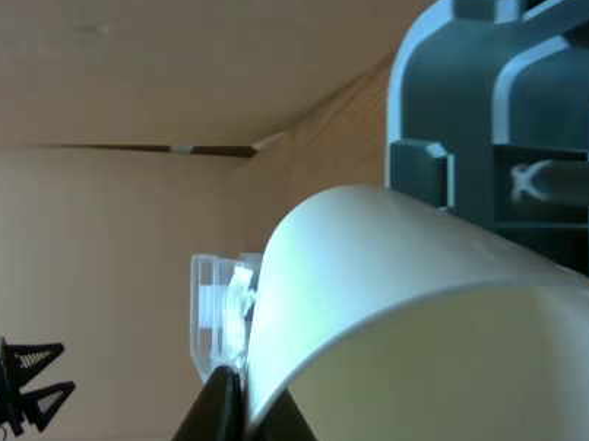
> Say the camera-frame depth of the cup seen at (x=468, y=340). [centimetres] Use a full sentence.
Along the camera's viewing axis, the cup seen at (x=468, y=340) is 13.9 cm out.
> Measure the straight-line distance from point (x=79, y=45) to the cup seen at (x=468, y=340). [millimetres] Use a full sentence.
Going straight from point (x=79, y=45) to the cup seen at (x=468, y=340) covers 373 mm.
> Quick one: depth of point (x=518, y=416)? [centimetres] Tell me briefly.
Point (x=518, y=416) lies at roughly 12.9 cm from the camera.
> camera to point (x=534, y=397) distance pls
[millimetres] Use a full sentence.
Relative to the camera, point (x=534, y=397) sits at a depth of 127 mm.
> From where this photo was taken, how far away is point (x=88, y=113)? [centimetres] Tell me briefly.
Along the camera's viewing axis, point (x=88, y=113) is 58.4 cm out.
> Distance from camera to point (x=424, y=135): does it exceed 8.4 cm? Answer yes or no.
Yes
